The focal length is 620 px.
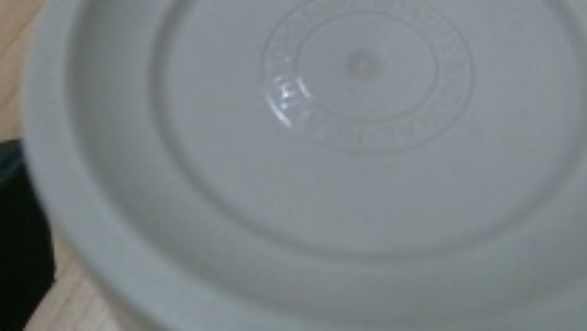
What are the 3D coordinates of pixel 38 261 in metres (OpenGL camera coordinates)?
(-0.034, -0.013, -0.084)

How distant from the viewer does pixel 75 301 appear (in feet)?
0.48

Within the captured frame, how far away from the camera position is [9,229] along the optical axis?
0.08 meters

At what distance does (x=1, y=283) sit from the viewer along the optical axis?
76 mm

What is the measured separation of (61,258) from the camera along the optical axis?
15.2 cm

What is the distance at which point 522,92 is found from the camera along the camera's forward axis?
0.247 feet

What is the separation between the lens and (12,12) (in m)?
0.20

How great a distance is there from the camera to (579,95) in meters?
0.07

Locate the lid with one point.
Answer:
(386, 87)

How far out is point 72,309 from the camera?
0.15 metres
